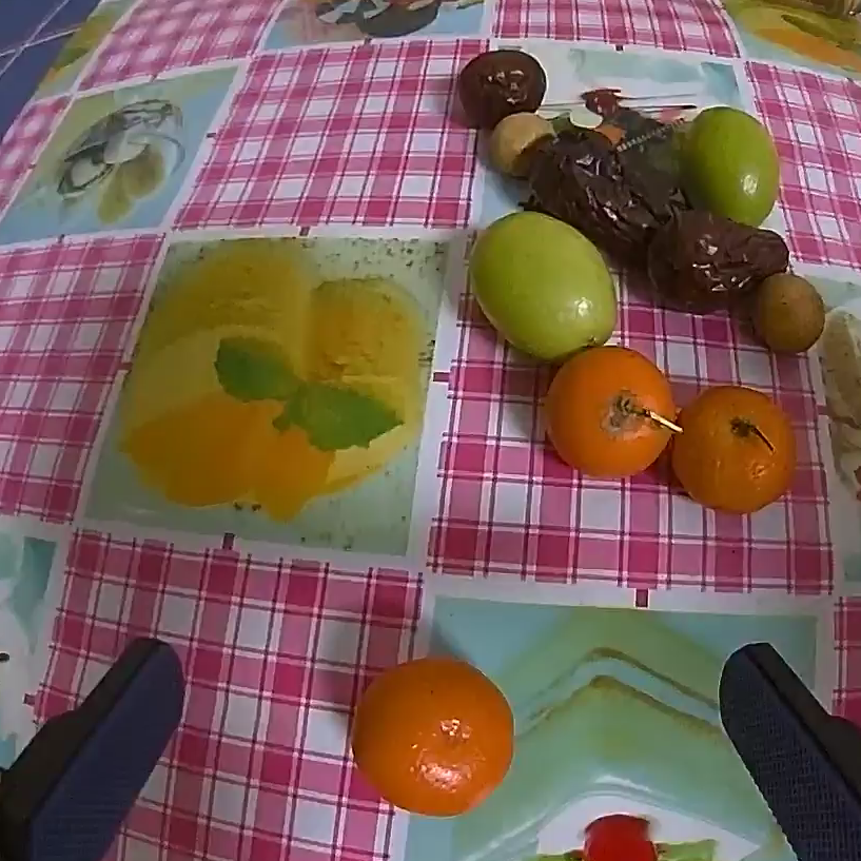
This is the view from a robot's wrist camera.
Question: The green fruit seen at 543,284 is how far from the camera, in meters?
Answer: 0.176

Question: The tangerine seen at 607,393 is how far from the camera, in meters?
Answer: 0.163

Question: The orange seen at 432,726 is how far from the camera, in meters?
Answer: 0.137

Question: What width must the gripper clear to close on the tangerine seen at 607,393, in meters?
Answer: 0.035

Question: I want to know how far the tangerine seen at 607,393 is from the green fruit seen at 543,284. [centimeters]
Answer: 3.7

